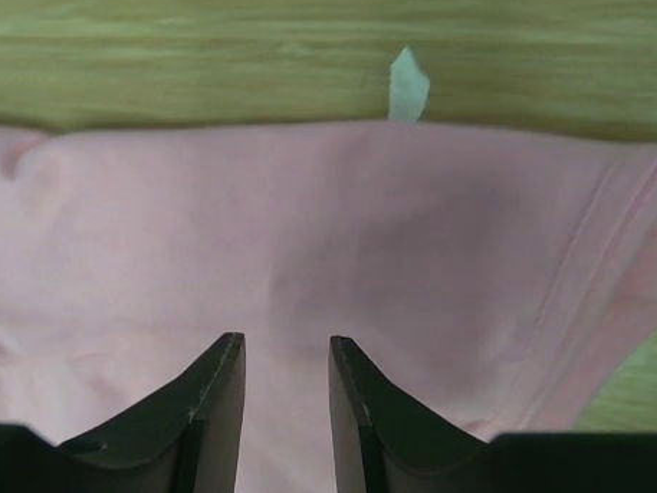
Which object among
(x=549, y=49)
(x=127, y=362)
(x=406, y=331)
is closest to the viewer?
(x=549, y=49)

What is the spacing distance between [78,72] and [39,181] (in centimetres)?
4.1

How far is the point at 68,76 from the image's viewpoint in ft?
0.578

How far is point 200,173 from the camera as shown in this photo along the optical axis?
0.172 meters

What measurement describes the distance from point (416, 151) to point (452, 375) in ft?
0.217

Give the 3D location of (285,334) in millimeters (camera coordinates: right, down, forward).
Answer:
(-14, 28, 180)

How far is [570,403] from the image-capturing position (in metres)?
0.159

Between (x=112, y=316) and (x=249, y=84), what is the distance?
0.320 feet

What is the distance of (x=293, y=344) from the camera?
180 millimetres

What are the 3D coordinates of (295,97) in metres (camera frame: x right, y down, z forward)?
(-0.009, -0.041, 0.158)

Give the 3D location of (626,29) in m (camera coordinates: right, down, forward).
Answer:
(0.066, -0.048, 0.132)

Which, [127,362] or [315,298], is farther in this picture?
[127,362]

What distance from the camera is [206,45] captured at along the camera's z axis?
161mm

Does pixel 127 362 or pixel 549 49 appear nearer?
pixel 549 49

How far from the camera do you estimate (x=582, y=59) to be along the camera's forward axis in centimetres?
13.6

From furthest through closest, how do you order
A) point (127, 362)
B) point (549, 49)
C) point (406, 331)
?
point (127, 362)
point (406, 331)
point (549, 49)

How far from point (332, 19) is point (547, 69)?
0.179 ft

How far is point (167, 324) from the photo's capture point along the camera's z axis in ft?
0.628

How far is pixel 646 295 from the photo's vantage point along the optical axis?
0.479 ft

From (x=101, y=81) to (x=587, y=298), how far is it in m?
0.155

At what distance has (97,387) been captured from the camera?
21.0 centimetres

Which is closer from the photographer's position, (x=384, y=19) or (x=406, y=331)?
(x=384, y=19)
